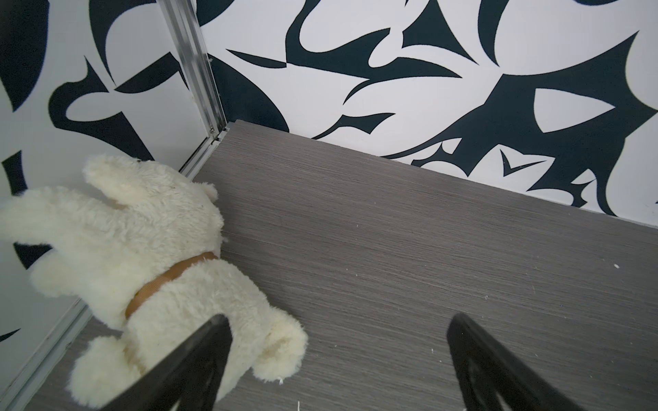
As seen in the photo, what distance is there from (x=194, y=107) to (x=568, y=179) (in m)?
0.724

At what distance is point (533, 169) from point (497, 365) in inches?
20.09

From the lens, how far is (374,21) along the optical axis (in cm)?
32.7

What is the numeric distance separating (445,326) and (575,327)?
0.630 ft

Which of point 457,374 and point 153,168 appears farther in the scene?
point 153,168

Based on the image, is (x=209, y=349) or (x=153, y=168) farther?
(x=153, y=168)

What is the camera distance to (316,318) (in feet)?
0.923

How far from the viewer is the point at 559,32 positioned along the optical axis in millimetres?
297

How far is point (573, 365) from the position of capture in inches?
11.38

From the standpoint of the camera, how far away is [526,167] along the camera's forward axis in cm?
44.2

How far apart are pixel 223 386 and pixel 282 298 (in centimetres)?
11.0

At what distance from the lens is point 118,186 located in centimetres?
22.2

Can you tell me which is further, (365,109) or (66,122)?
(365,109)

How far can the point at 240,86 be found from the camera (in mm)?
436

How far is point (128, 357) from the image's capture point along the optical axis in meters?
0.163

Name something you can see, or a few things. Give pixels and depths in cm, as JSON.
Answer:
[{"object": "white plush toy", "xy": [142, 248], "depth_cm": 19.9}]

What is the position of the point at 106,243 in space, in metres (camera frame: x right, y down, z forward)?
(-0.188, 0.035, 0.189)

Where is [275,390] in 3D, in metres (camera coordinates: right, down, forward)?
(-0.061, 0.188, 0.239)
